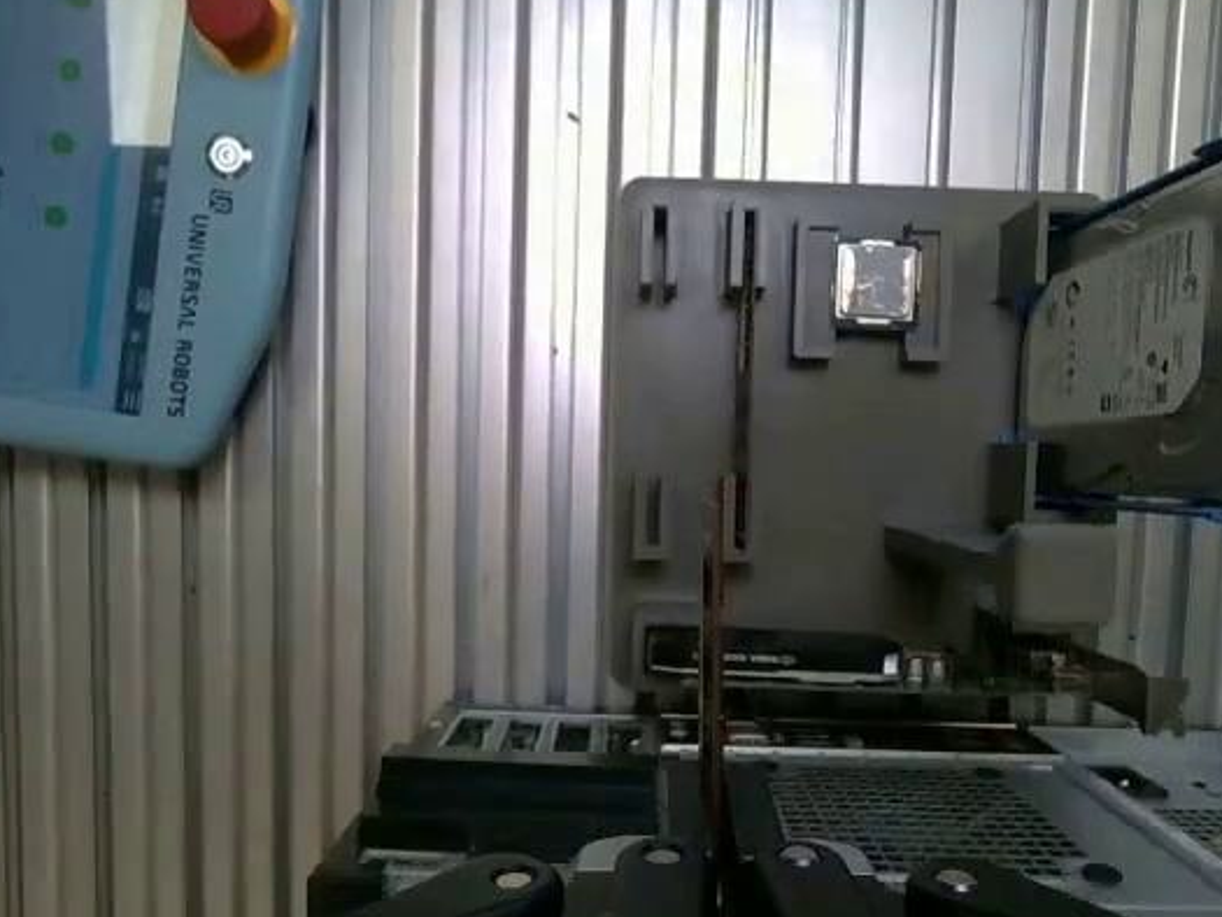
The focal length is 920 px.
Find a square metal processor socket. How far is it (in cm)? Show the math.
Location: (878, 273)
Endpoints: (877, 240), (877, 329)
Size in the image = 329 − 240 = 89 px
Actual size ≈ 3.6 cm
Distance = focal length × actual size / size in the image = 920 × 3.6 / 89 = 37.2 cm
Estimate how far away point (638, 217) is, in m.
0.382
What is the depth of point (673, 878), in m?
0.114
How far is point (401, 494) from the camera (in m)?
0.394
